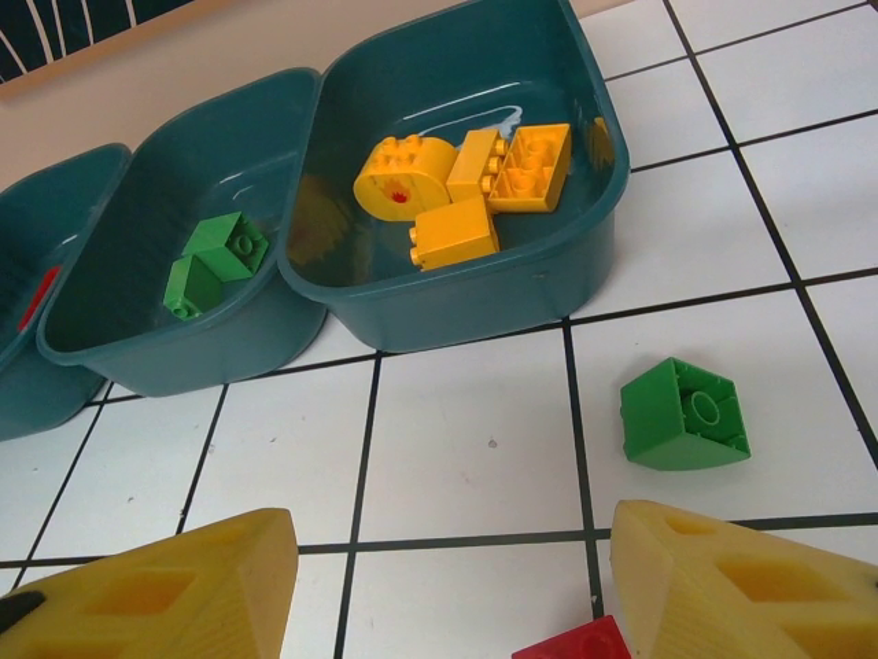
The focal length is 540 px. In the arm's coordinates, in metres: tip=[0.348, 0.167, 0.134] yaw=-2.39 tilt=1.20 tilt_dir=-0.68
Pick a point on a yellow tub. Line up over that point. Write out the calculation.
Yellow tub: pixel (453, 302)
Spot straight below the gripper: (552, 638)
Error right in the picture ≈ -0.022 m
Error up in the picture ≈ 0.129 m
Picture right, in the arm's axes = (cos(yaw), sin(yaw)) = (cos(-2.39), sin(-2.39)) = (-0.731, -0.683)
Picture up, in the arm's axes = (-sin(yaw), cos(yaw)) = (0.683, -0.731)
Move = error right * picture right + error up * picture up = -0.022 * (-0.731, -0.683) + 0.129 * (0.683, -0.731) = (0.104, -0.079) m
Target = tip + move = (0.348, 0.167) + (0.104, -0.079) = (0.452, 0.088) m
Length of the move = sqrt(0.104^2 + (-0.079)^2) = 0.131 m
Lined up to begin with (within 0.02 m)? 0.131 >= 0.02, so no
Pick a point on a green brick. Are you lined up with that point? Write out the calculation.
Green brick: pixel (686, 412)
Spot straight below the gripper: (552, 638)
Error right in the picture ≈ 0.056 m
Error up in the picture ≈ 0.070 m
Picture right, in the arm's axes = (cos(yaw), sin(yaw)) = (cos(-2.39), sin(-2.39)) = (-0.731, -0.683)
Picture up, in the arm's axes = (-sin(yaw), cos(yaw)) = (0.683, -0.731)
Move = error right * picture right + error up * picture up = 0.056 * (-0.731, -0.683) + 0.070 * (0.683, -0.731) = (0.007, -0.089) m
Target = tip + move = (0.348, 0.167) + (0.007, -0.089) = (0.355, 0.078) m
Length of the move = sqrt(0.007^2 + (-0.089)^2) = 0.089 m
Lined up (within 0.02 m)? 0.089 >= 0.02, so no
